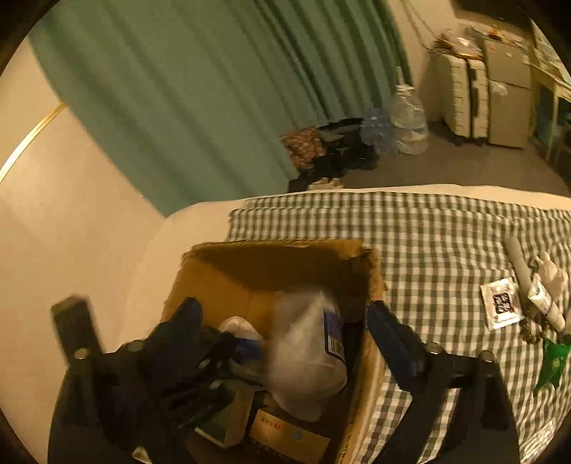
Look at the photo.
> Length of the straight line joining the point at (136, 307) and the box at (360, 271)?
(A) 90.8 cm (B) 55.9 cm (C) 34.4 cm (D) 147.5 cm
B
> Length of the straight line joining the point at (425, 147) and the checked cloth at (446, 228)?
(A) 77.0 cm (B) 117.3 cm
B
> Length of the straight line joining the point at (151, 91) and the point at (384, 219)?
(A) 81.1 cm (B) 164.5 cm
A
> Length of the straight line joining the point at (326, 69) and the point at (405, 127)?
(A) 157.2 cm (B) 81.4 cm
B
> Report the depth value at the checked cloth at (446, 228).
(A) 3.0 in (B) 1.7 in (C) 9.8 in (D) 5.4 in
C
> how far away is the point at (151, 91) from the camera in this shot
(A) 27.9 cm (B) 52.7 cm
B
